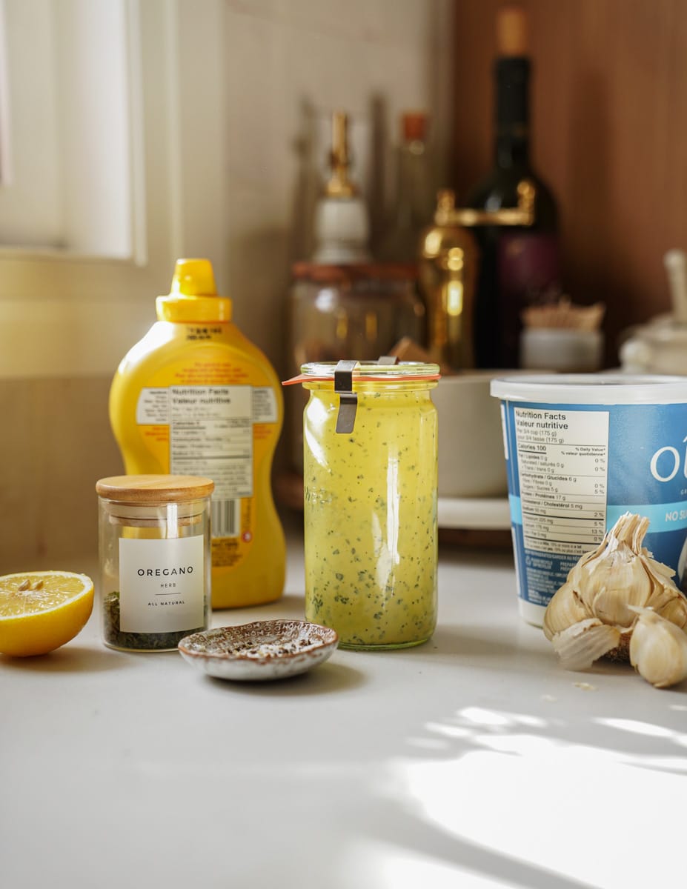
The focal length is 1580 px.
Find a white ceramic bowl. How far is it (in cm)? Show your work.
Location: (470, 435)
Endpoints: (465, 372), (474, 496)
Apparent size = sqrt((474 - 465)^2 + (496 - 372)^2) = 124 px
Physical size: about 7.5 cm
Depth = focal length * physical size / apparent size = 1580 * 7.5 / 124 = 95.6 cm
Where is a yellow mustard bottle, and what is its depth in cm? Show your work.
Location: (208, 427)
Endpoints: (176, 264), (259, 603)
Apparent size = sqrt((259 - 176)^2 + (603 - 264)^2) = 349 px
Physical size: about 19.7 cm
Depth = focal length * physical size / apparent size = 1580 * 19.7 / 349 = 89.2 cm
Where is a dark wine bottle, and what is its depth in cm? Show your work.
Location: (504, 244)
Endpoints: (509, 364), (517, 7)
Apparent size = sqrt((517 - 509)^2 + (364 - 7)^2) = 357 px
Physical size: about 26.5 cm
Depth = focal length * physical size / apparent size = 1580 * 26.5 / 357 = 117.3 cm
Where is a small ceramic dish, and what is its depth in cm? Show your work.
Location: (260, 650)
Endpoints: (181, 655), (336, 644)
Apparent size = sqrt((336 - 181)^2 + (655 - 644)^2) = 155 px
Physical size: about 7.4 cm
Depth = focal length * physical size / apparent size = 1580 * 7.4 / 155 = 75.4 cm
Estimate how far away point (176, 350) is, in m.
0.880
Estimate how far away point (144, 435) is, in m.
0.877
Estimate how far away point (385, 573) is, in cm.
79.3
